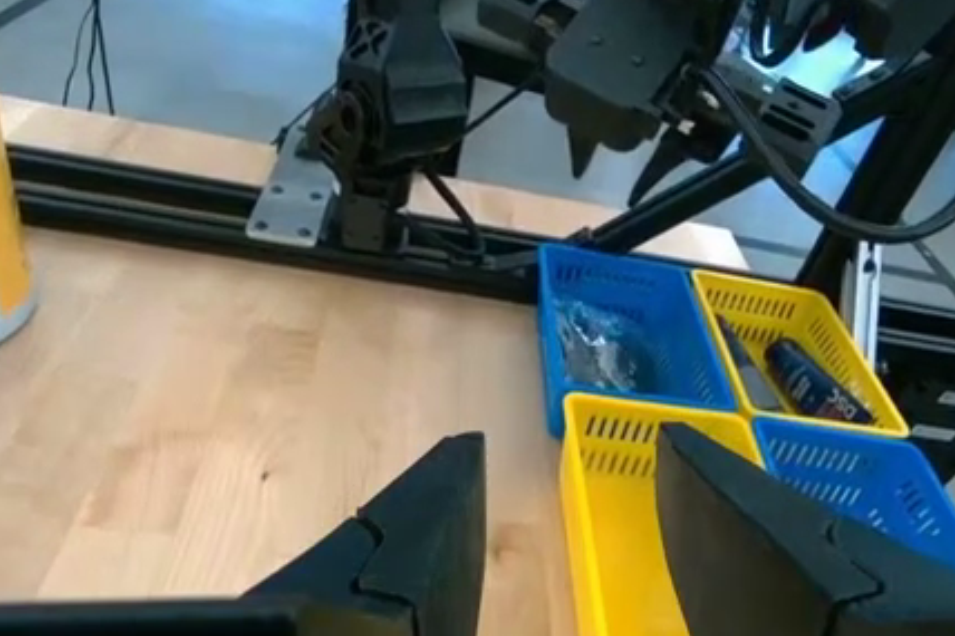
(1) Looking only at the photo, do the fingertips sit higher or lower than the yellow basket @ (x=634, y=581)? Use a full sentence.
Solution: The fingertips are higher in the photo.
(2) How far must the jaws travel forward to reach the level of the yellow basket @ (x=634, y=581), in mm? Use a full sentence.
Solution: The axial distance from the jaws to the yellow basket @ (x=634, y=581) is 218 millimetres.
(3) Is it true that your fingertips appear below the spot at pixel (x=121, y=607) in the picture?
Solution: No.
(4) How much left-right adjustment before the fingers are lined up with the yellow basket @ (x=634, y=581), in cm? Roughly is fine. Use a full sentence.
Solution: The lateral move that lines the hand up with the yellow basket @ (x=634, y=581) is 6 centimetres right.
